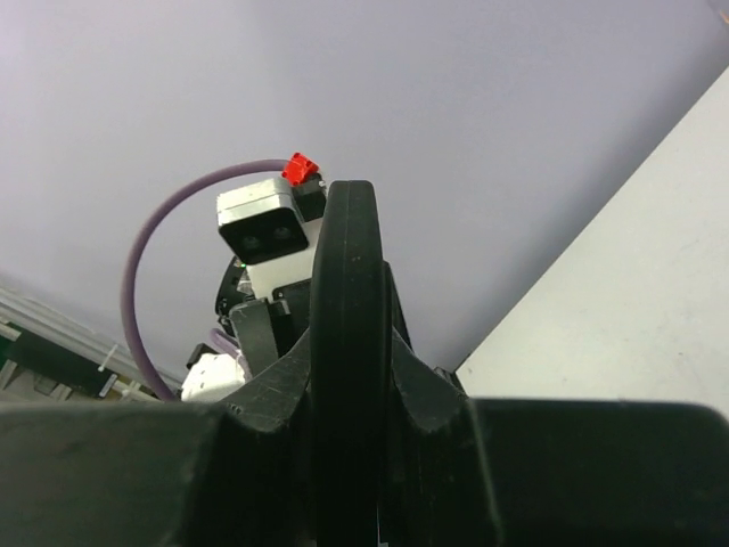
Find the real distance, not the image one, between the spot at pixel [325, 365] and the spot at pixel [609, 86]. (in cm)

82.0 centimeters

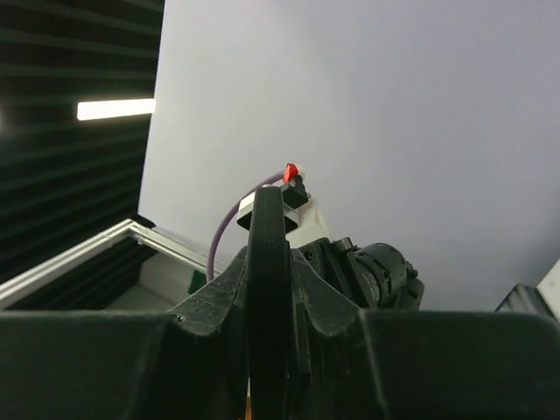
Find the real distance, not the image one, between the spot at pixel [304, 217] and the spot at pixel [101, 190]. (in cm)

250.1 centimeters

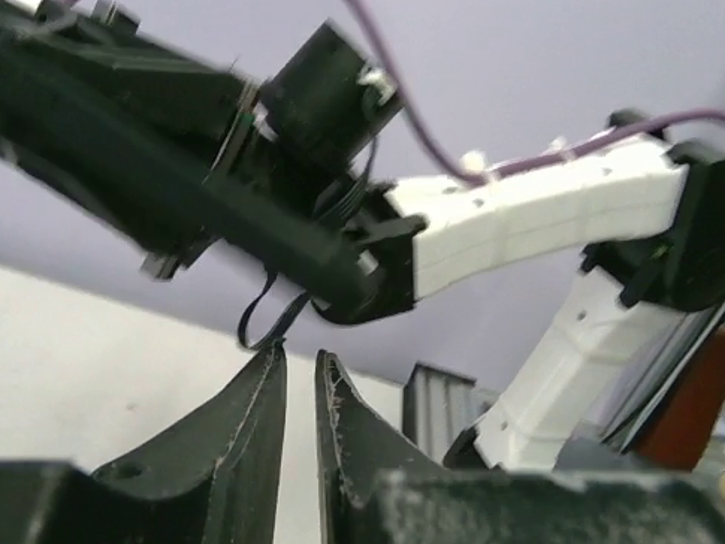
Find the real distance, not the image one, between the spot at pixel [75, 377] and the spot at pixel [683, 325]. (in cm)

75.0 centimeters

